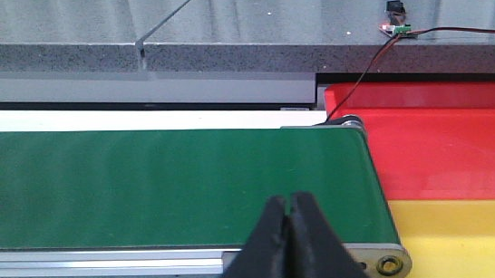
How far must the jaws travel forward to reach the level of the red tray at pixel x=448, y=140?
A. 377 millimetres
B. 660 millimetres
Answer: A
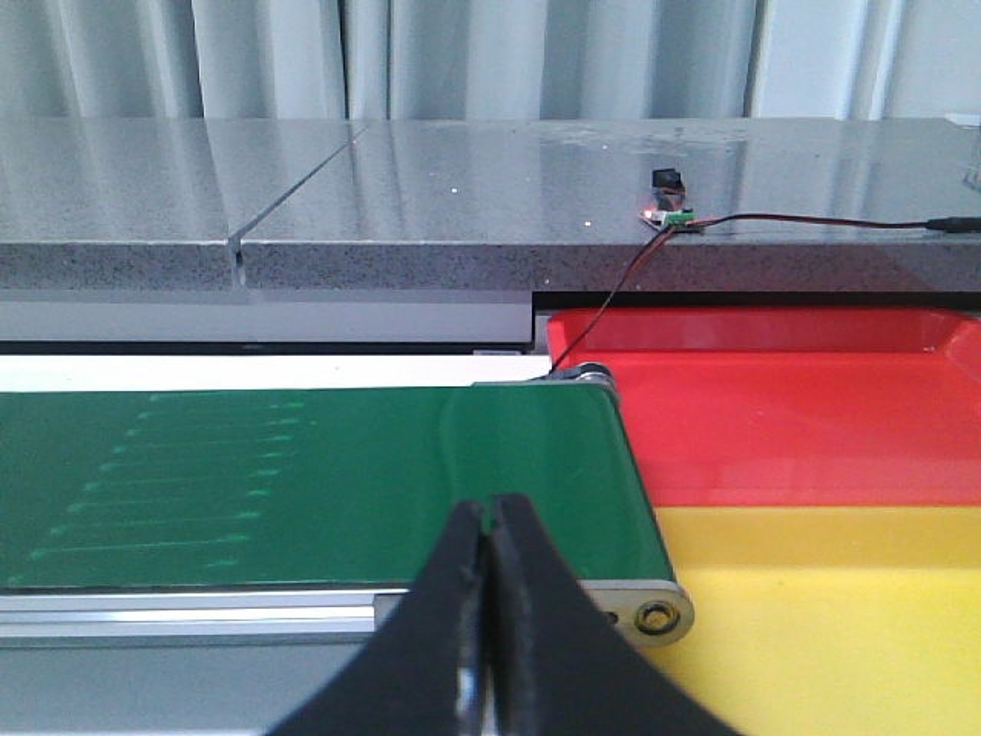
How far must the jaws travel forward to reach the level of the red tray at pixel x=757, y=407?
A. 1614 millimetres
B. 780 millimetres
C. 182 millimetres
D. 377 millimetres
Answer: D
